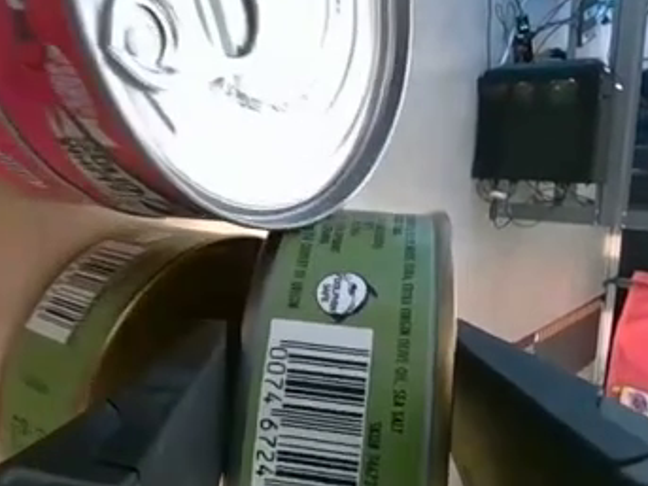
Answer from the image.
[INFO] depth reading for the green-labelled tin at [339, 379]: 9cm
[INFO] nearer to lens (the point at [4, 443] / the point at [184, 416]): the point at [184, 416]
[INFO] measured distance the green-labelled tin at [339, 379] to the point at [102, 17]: 6cm
